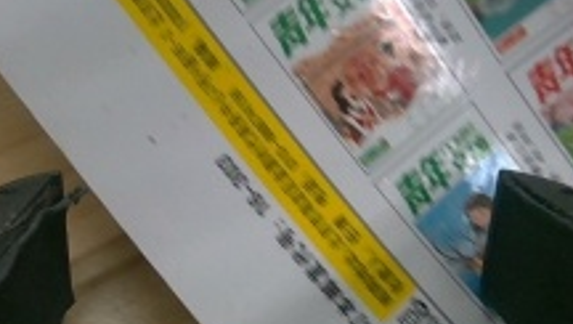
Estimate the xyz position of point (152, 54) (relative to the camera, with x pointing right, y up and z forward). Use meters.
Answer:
(-0.024, 0.019, 0.099)

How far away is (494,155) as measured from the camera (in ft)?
0.387

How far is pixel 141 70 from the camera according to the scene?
98mm

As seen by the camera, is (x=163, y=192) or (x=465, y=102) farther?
(x=465, y=102)

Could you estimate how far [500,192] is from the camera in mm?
94

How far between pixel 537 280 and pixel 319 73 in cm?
5.0

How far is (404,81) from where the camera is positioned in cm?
11.5

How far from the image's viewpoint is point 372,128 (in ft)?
0.366

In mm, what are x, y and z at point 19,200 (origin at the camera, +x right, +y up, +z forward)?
(-37, -5, 76)

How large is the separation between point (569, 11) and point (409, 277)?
0.217 feet

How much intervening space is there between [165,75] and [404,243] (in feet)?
0.175

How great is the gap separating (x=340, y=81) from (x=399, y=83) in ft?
0.040

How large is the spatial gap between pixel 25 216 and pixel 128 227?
22 millimetres

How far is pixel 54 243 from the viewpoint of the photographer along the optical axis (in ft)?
0.264

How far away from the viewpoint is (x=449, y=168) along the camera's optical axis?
11.5 cm

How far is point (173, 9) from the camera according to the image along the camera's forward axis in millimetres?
100

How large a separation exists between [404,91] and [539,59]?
0.032 metres

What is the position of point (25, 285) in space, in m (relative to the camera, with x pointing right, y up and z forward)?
(-0.033, -0.016, 0.070)

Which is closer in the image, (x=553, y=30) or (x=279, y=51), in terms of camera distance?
(x=279, y=51)

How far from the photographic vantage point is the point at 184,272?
9.5 centimetres

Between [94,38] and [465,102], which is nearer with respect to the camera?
[94,38]
